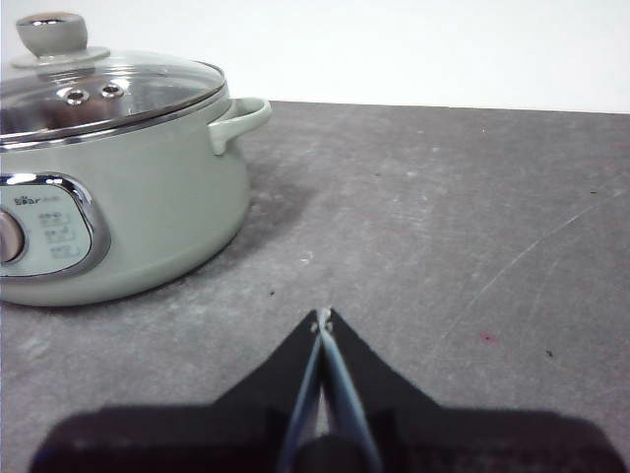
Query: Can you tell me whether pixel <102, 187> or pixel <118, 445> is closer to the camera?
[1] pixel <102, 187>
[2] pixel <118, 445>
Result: 2
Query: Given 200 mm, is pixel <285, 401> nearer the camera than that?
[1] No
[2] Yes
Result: 2
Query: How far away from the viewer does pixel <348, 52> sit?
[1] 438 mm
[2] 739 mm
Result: 2
